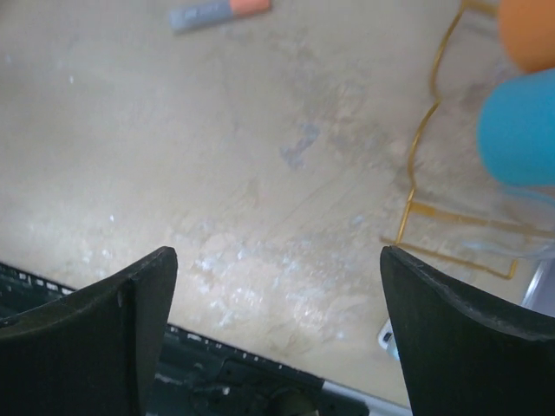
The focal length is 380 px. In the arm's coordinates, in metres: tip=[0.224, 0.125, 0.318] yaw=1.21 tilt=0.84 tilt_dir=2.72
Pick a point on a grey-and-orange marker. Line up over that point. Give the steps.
Grey-and-orange marker: pixel (181, 17)
Going straight down, the gripper lands at: (265, 212)
Offset right in the picture ≈ -0.093 m
Offset up in the picture ≈ 0.222 m
Picture right, in the arm's axes = (cos(yaw), sin(yaw)) = (cos(1.21), sin(1.21)) = (0.353, 0.936)
Picture up, in the arm's axes = (-sin(yaw), cos(yaw)) = (-0.936, 0.353)
Move = offset right × picture right + offset up × picture up = -0.093 × (0.353, 0.936) + 0.222 × (-0.936, 0.353) = (-0.241, -0.009) m
Goal = tip + move = (0.224, 0.125) + (-0.241, -0.009) = (-0.017, 0.116) m
Length of the move = √((-0.241)² + (-0.009)²) = 0.241 m
Lined up to begin with (within 0.02 m)? 0.241 ≥ 0.02, so no
